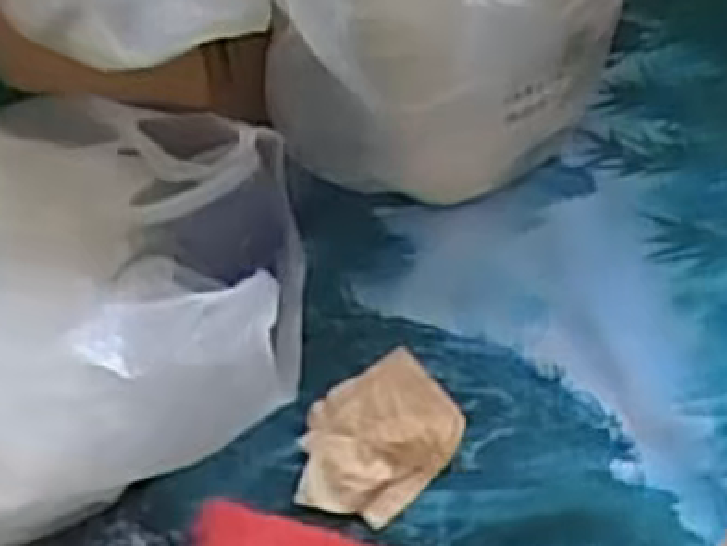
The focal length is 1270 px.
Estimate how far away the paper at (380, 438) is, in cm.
100.8
